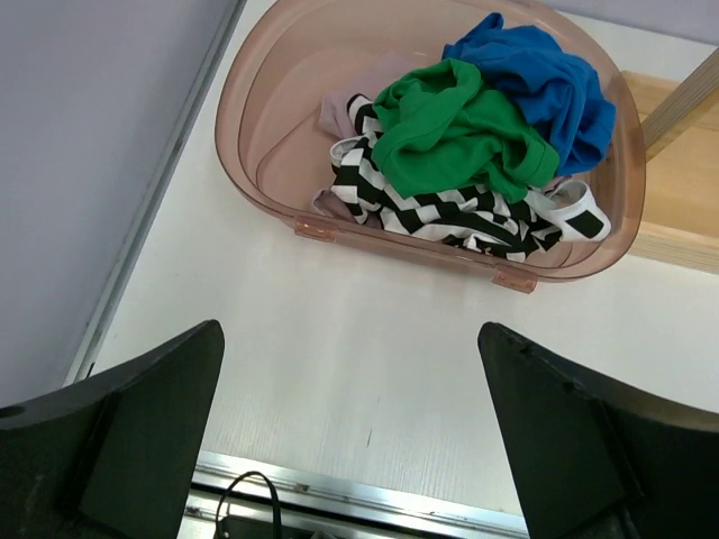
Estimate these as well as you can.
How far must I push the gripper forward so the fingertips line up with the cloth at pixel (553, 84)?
31 cm
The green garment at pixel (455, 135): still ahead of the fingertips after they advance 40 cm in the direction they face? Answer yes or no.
no
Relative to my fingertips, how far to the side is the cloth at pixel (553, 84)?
17 cm right
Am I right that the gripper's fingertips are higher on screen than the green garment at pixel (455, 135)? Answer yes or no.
no
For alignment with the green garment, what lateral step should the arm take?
9 cm right
